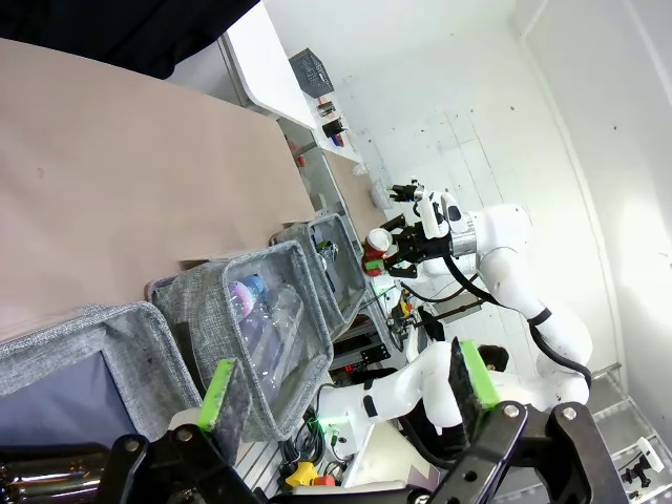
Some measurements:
Operator: Taking 0.58 m as the threshold, is the surface at (86,277) beyond it from the camera? Answer in JSON.
Robot: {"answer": false}
Operator: Tell me how far it is between the surface at (621,264) and the surface at (482,150). [metres] Answer in JSON.
Robot: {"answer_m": 1.67}
Operator: Depth-wise, which is further back, the surface at (38,164) or the surface at (333,67)? Answer in JSON.
Robot: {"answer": "surface at (333,67)"}
Operator: Judging from the image, how far is the surface at (355,55) from the surface at (86,277), in metres? Answer in JSON.
Robot: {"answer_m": 3.19}
